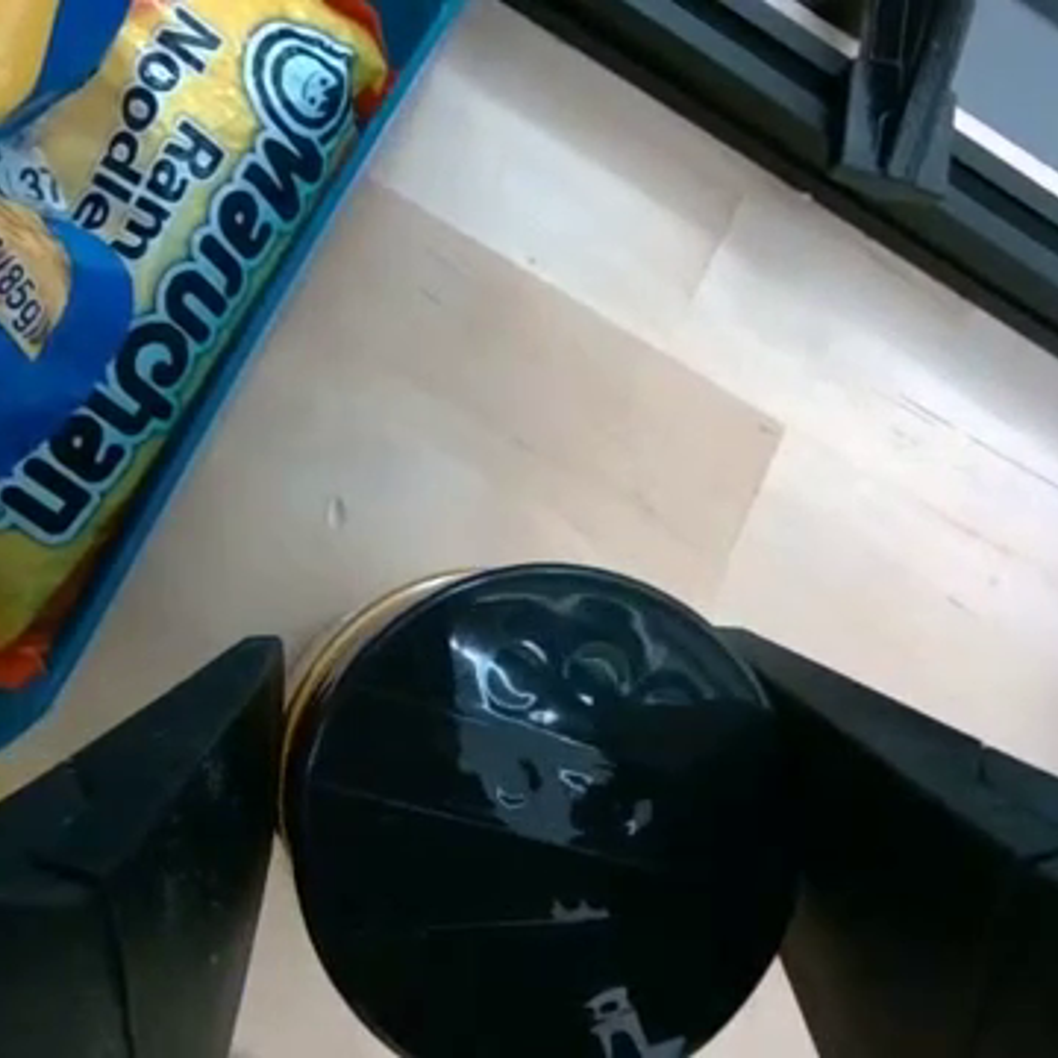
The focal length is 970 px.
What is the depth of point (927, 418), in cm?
22.1
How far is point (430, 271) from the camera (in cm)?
20.2
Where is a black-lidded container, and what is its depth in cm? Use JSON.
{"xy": [536, 812], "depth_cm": 8.1}
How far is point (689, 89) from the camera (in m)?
0.212
